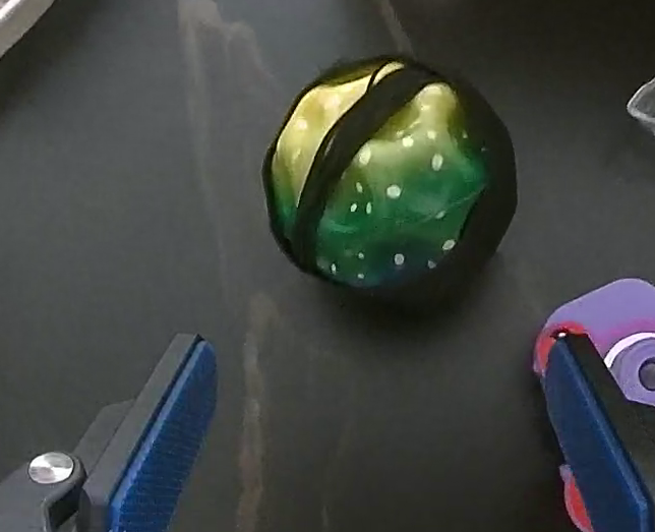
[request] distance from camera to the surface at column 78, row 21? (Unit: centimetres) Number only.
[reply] 23.9
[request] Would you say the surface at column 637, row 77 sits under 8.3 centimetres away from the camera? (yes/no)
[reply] No.
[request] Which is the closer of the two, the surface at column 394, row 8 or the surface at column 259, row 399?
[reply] surface at column 259, row 399
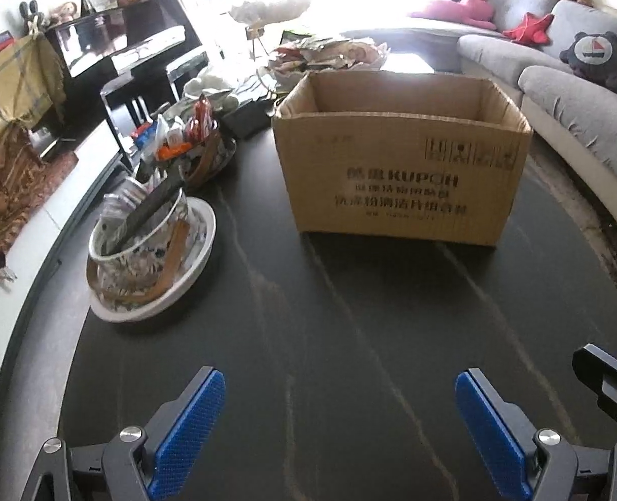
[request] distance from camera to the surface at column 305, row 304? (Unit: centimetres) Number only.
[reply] 30.5
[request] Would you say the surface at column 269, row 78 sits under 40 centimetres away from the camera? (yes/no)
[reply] No.
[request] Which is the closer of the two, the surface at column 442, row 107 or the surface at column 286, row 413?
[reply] surface at column 286, row 413
